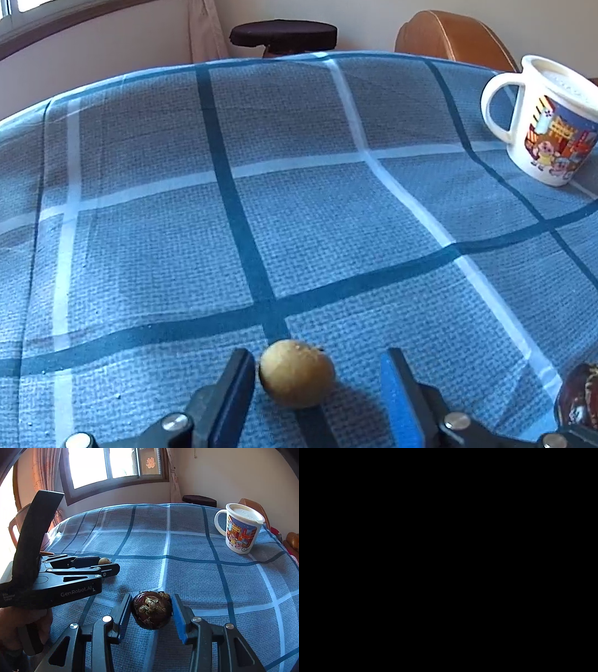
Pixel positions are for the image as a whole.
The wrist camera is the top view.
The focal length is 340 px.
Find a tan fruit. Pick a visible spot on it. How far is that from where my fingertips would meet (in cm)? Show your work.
Where the fingertips would meet: pixel (316, 360), depth ≈ 13.1 cm
Tan fruit: pixel (296, 373), depth ≈ 10.9 cm
Ahead = object depth - fingertip depth = 10.9 - 13.1 = -2.2 cm
Right of the fingertips ≈ -0.7 cm
Down from the fingertips ≈ -0.1 cm
Total distance = sqrt(ahead^2 + right^2 + down^2) = sqrt((-2.2)^2 + (-0.7)^2 + (-0.1)^2) = 2.3 cm
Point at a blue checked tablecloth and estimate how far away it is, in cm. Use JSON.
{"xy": [160, 224], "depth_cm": 18.0}
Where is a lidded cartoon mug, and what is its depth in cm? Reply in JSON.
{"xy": [552, 125], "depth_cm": 20.8}
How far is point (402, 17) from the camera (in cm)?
166.9
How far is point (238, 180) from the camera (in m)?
0.20
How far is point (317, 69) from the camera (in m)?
0.24
